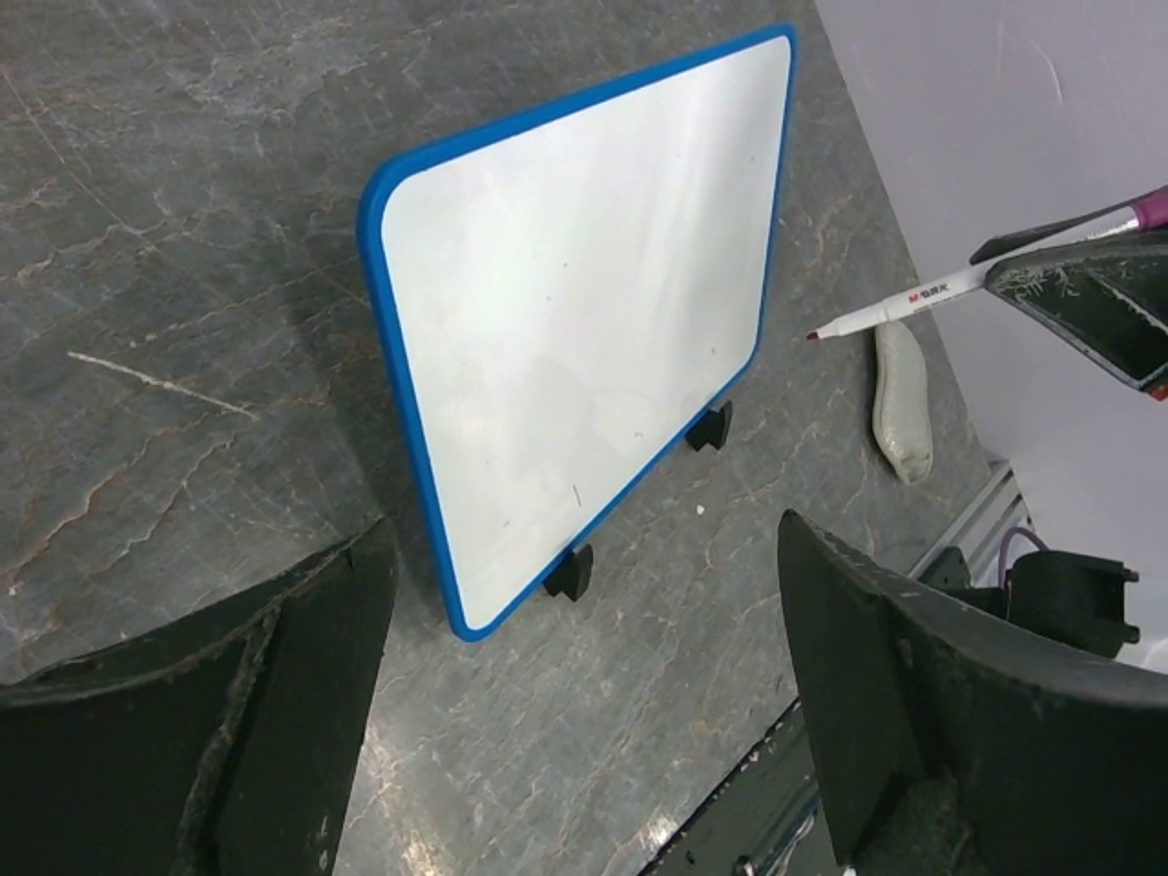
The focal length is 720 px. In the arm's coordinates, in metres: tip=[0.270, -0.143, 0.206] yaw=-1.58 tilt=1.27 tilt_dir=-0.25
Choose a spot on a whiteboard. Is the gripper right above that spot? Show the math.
Whiteboard: at (566, 256)
Where the gripper would land: (302, 604)
Gap right in the image ≈ 0.050 m
Gap up in the image ≈ 0.126 m
Image right, in the arm's axes = (cos(yaw), sin(yaw)) = (cos(-1.58), sin(-1.58)) = (-0.009, -1.000)
Image up, in the arm's axes = (-sin(yaw), cos(yaw)) = (1.000, -0.009)
Move = gap right * image right + gap up * image up = 0.050 * (-0.009, -1.000) + 0.126 * (1.000, -0.009) = (0.126, -0.051) m
Target = tip + move = (0.270, -0.143) + (0.126, -0.051) = (0.396, -0.194) m
Distance to move = sqrt(0.126^2 + (-0.051)^2) = 0.136 m
Lined up (within 0.02 m)? 0.136 >= 0.02, so no
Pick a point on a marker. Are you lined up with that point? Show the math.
Marker: at (898, 309)
Where the gripper would land: (302, 604)
Gap right in the image ≈ 0.177 m
Gap up in the image ≈ 0.118 m
Image right, in the arm's axes = (cos(yaw), sin(yaw)) = (cos(-1.58), sin(-1.58)) = (-0.009, -1.000)
Image up, in the arm's axes = (-sin(yaw), cos(yaw)) = (1.000, -0.009)
Move = gap right * image right + gap up * image up = 0.177 * (-0.009, -1.000) + 0.118 * (1.000, -0.009) = (0.116, -0.178) m
Target = tip + move = (0.270, -0.143) + (0.116, -0.178) = (0.386, -0.321) m
Distance to move = sqrt(0.116^2 + (-0.178)^2) = 0.212 m
Lined up (within 0.02 m)? 0.212 >= 0.02, so no
